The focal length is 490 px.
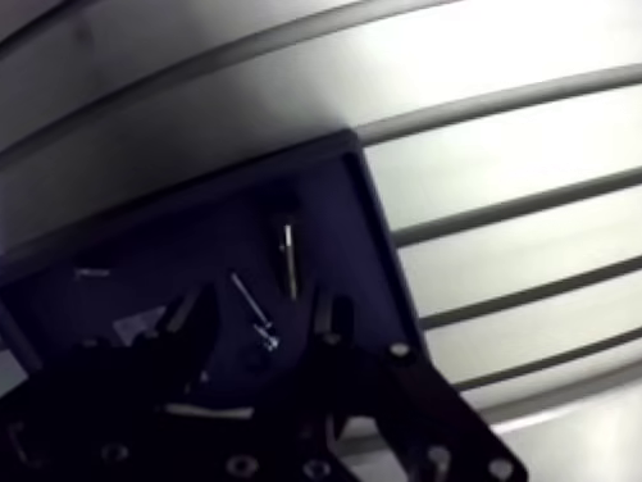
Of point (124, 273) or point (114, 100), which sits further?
point (124, 273)

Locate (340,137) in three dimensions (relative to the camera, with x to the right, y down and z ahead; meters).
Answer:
(0.007, -0.040, 0.189)

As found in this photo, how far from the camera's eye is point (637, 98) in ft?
0.600

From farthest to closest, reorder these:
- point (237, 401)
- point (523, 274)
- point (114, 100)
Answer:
1. point (237, 401)
2. point (523, 274)
3. point (114, 100)

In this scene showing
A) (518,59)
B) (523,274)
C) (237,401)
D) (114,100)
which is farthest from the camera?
(237,401)

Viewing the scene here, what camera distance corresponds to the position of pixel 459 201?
210mm

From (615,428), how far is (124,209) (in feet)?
1.045

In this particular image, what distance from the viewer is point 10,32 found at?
18.2 centimetres

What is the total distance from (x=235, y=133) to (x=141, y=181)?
5.0cm

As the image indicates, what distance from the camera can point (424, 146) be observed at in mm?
201

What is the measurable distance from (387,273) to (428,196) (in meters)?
0.039

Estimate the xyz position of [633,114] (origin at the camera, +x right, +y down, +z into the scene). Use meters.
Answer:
(0.142, -0.059, 0.186)

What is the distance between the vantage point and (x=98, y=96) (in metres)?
0.196

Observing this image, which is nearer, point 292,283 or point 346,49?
point 346,49

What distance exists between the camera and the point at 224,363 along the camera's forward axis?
0.249 metres

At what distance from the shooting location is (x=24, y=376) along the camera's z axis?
27.7cm

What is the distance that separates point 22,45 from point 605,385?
365 millimetres

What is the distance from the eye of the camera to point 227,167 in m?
0.211

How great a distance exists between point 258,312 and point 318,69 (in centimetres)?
11.2

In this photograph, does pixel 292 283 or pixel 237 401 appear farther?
pixel 237 401

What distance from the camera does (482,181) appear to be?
206 mm

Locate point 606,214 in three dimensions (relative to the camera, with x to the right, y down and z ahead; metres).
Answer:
(0.138, -0.014, 0.209)

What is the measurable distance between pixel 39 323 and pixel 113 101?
0.132m
